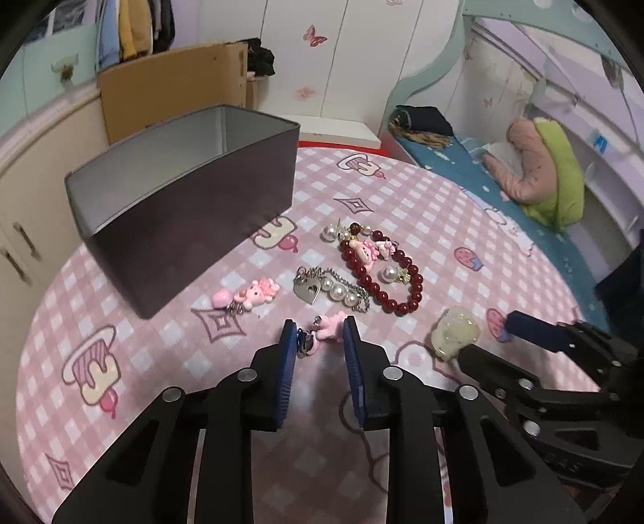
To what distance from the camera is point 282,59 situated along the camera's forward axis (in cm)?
95.6

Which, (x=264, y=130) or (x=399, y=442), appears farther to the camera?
(x=264, y=130)

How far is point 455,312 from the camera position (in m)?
0.145

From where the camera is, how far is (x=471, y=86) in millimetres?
1056

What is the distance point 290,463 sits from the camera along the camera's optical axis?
87 millimetres

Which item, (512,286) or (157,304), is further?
(512,286)

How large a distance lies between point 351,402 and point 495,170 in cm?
155.5

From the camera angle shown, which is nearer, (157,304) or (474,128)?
(157,304)

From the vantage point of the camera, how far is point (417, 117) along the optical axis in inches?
42.01

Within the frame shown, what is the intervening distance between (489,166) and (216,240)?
1.586 metres

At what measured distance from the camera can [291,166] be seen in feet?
0.534

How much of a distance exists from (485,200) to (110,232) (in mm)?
1220

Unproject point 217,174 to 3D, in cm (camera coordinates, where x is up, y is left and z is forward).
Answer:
(4.7, 5.0, 11.1)

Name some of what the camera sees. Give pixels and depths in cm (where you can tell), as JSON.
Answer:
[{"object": "red bead bracelet", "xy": [382, 278]}, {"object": "loose metal clasp", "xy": [306, 343], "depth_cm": 12.2}, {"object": "dark tin box", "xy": [181, 210], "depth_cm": 10.4}, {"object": "pink bear charm", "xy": [331, 327], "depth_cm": 12.9}]

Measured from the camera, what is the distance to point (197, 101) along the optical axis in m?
0.521

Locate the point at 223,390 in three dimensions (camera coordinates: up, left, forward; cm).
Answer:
(-3.8, 3.0, 6.8)

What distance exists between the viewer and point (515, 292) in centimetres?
17.7

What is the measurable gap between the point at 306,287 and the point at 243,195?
0.067 meters
